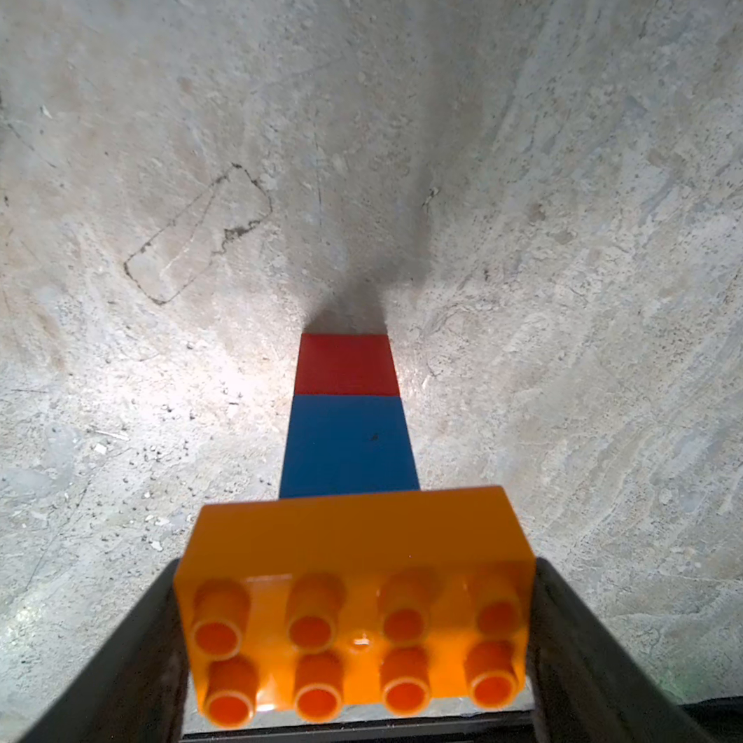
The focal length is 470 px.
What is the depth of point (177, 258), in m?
0.162
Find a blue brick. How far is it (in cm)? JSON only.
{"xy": [351, 444], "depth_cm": 12.6}
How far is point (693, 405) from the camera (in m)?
0.193
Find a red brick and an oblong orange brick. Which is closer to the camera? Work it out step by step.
Red brick: at (347, 366), depth ~ 15.7 cm
Oblong orange brick: at (353, 621), depth ~ 8.3 cm
Comparison: 8.3 < 15.7
Answer: oblong orange brick
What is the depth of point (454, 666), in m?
0.086
